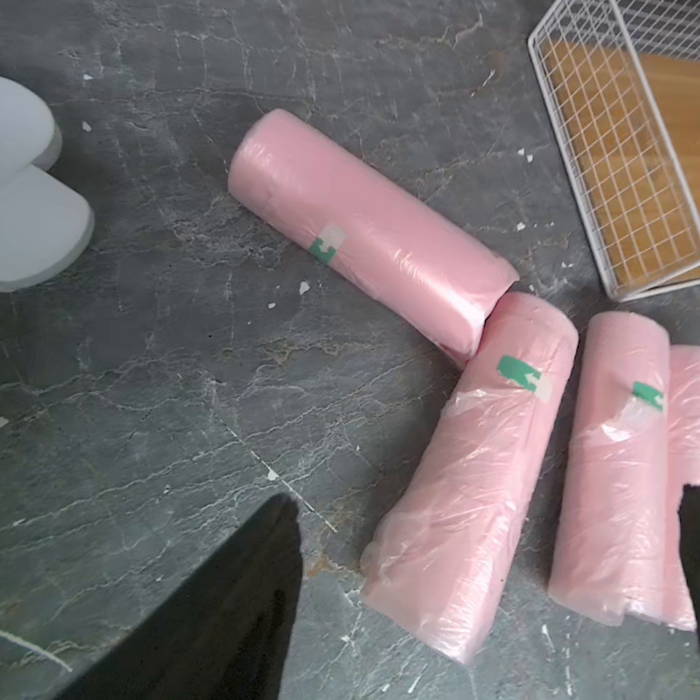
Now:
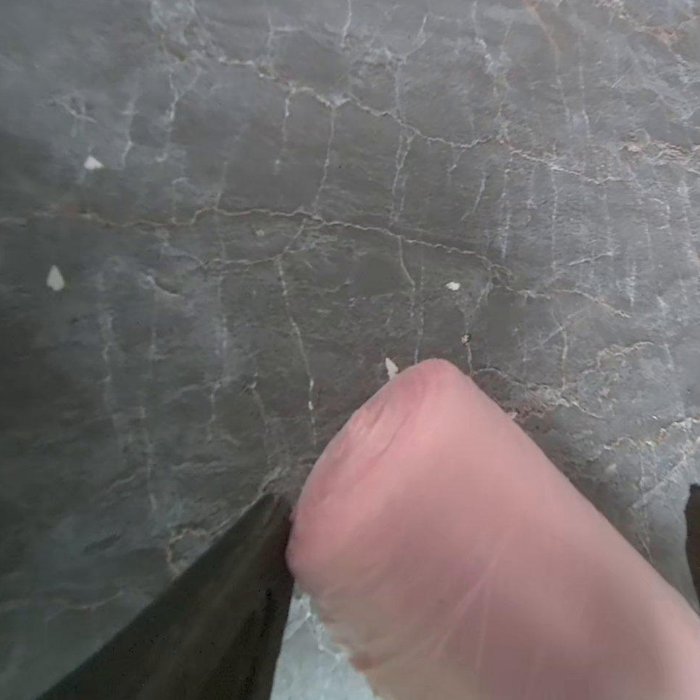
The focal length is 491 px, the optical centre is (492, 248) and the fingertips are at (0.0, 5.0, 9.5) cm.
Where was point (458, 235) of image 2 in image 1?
[286, 92]
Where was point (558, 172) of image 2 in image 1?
[338, 58]
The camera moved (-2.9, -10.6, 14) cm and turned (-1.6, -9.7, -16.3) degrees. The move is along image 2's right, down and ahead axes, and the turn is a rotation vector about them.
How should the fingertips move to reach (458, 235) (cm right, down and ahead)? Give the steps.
Match in image 1: (286, 92)
Lens distortion: small, but non-square pixels can throw off triangulation
Depth by eye ≈ 13.8 cm
Right of the camera = (x - centre x) · depth / focal length = (458 - 492) · 13.8 / 491 = -1.0 cm
Down from the camera = (y - centre y) · depth / focal length = (235 - 248) · 13.8 / 491 = -0.4 cm
Offset = (right, down, depth) - fingertips = (-1.0, -0.4, 13.8) - (0.0, 5.0, 9.5) = (-1.0, -5.4, 4.3) cm
Between the fingers? no
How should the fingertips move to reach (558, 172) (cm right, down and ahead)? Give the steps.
Match in image 1: (338, 58)
Lens distortion: small, but non-square pixels can throw off triangulation
Depth by eye ≈ 15.7 cm
Right of the camera = (x - centre x) · depth / focal length = (558 - 492) · 15.7 / 491 = 2.1 cm
Down from the camera = (y - centre y) · depth / focal length = (172 - 248) · 15.7 / 491 = -2.4 cm
Offset = (right, down, depth) - fingertips = (2.1, -2.4, 15.7) - (0.0, 5.0, 9.5) = (2.1, -7.4, 6.2) cm
Between the fingers? no
